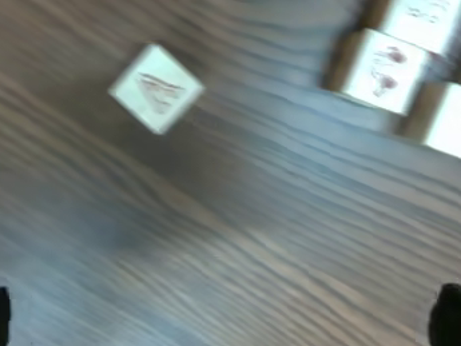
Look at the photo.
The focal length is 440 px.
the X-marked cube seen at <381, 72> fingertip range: 14.6 centimeters
